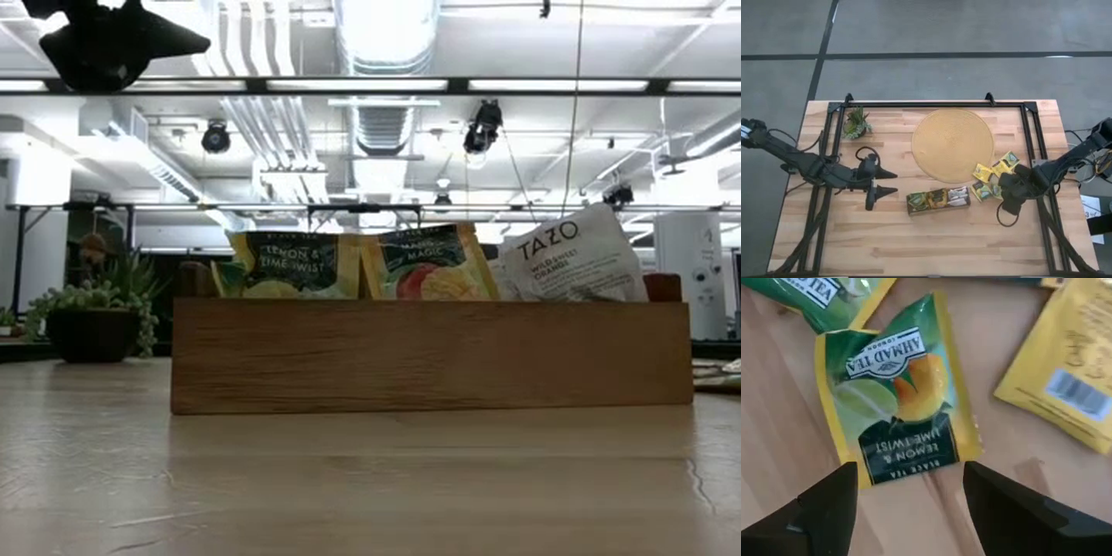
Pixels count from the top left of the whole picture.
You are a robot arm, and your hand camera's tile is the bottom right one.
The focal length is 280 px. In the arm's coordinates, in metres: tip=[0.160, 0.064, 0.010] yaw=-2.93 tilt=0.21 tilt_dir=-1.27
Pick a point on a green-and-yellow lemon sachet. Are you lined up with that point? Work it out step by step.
Green-and-yellow lemon sachet: pixel (896, 393)
Going straight down, the gripper lands at: (913, 463)
Error right in the image ≈ -0.008 m
Error up in the image ≈ 0.032 m
Image right, in the arm's axes = (cos(yaw), sin(yaw)) = (cos(-2.93), sin(-2.93)) = (-0.978, -0.210)
Image up, in the arm's axes = (-sin(yaw), cos(yaw)) = (0.210, -0.978)
Move = error right × image right + error up × image up = -0.008 × (-0.978, -0.210) + 0.032 × (0.210, -0.978) = (0.015, -0.030) m
Target = tip + move = (0.160, 0.064) + (0.015, -0.030) = (0.175, 0.034) m
Distance to move = √(0.015² + (-0.030)²) = 0.034 m
Lined up (within 0.02 m)? 0.034 ≥ 0.02, so no
